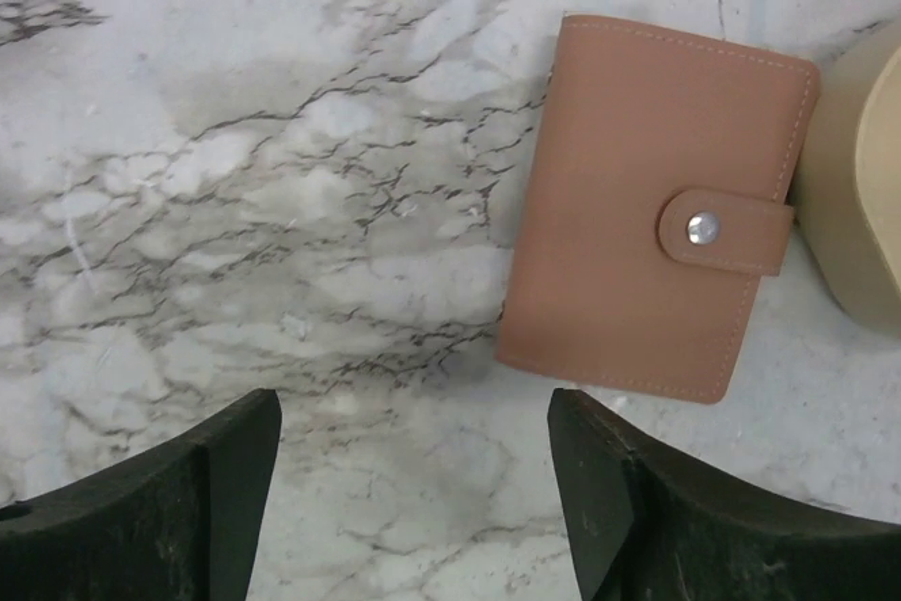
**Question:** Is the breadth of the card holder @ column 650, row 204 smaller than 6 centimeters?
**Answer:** no

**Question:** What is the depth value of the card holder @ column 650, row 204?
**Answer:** 17.1 centimeters

